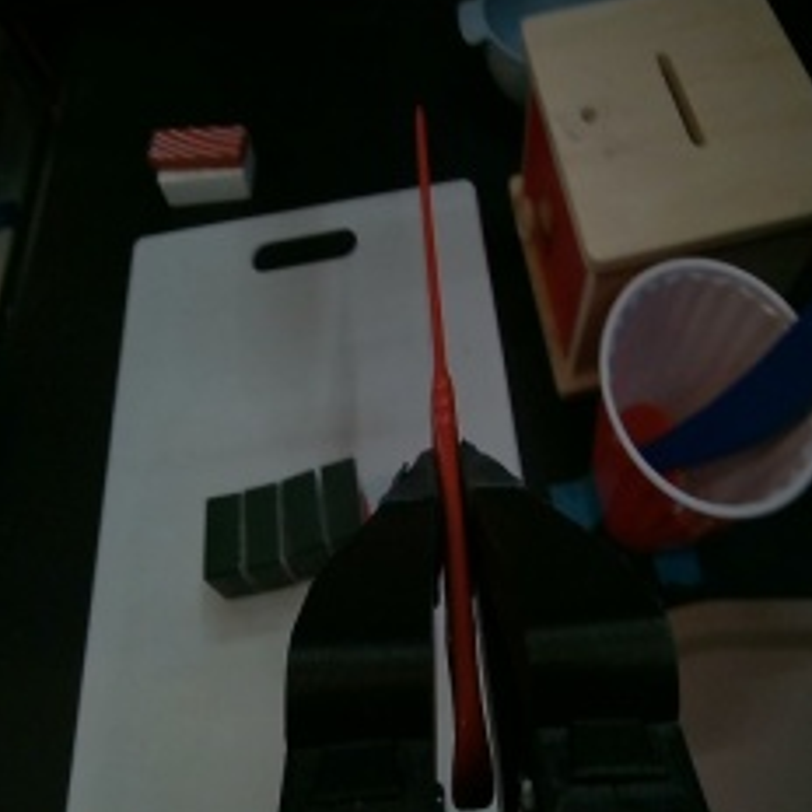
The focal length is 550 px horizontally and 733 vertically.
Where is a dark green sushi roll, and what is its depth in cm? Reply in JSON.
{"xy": [295, 530], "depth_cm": 32.3}
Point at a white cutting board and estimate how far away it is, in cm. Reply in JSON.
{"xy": [222, 390], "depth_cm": 40.7}
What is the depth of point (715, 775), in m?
0.285
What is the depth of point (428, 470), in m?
0.124
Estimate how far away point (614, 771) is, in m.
0.067
